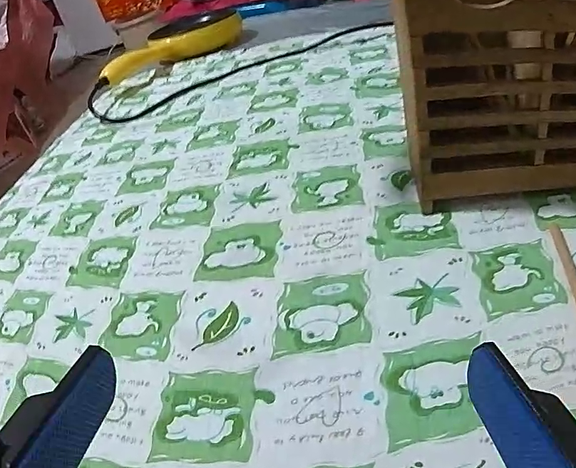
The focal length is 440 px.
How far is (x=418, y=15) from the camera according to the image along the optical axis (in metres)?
0.170

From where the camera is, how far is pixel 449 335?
0.175m

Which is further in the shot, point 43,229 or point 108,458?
point 43,229

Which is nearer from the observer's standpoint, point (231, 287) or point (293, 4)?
point (231, 287)

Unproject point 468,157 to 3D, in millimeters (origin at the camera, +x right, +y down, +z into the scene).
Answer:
(97, -41, 221)

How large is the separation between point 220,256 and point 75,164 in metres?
0.232

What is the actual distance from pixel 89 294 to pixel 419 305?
7.16 inches

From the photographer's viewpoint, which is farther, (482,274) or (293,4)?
(293,4)

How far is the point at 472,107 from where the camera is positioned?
0.199 m

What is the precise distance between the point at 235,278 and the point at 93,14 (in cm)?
252.9

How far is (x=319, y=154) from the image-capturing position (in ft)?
0.984

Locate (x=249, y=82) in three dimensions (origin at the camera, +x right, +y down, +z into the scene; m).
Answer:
(-0.040, -0.159, 0.439)

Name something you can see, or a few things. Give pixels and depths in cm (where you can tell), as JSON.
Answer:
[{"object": "slatted wooden utensil holder", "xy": [527, 98], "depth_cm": 19.1}, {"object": "yellow pan", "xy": [192, 30], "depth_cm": 58.2}, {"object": "green-and-white tablecloth", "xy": [220, 241], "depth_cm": 25.1}, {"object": "black power cord", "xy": [217, 78]}]

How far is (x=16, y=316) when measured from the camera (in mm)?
233

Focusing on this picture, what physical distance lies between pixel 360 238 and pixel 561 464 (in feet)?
0.574

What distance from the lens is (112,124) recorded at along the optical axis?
44.3 centimetres

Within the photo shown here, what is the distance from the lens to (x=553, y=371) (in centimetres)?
14.8

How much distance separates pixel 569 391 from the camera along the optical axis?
140mm
